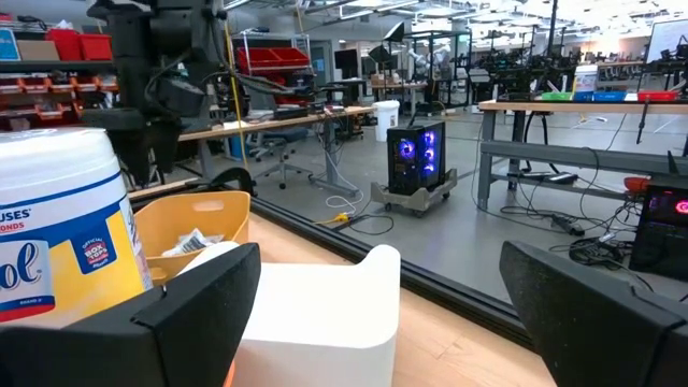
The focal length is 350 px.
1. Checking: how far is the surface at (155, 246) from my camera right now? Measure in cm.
Depth: 49.8 centimeters.
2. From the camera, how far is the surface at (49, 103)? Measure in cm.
233.9 centimeters, roughly.
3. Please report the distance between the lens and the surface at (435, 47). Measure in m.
4.748 meters.
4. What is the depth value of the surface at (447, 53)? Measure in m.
I'd estimate 4.663 meters.
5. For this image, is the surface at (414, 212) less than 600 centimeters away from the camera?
Yep.
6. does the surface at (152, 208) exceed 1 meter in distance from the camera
Nope.
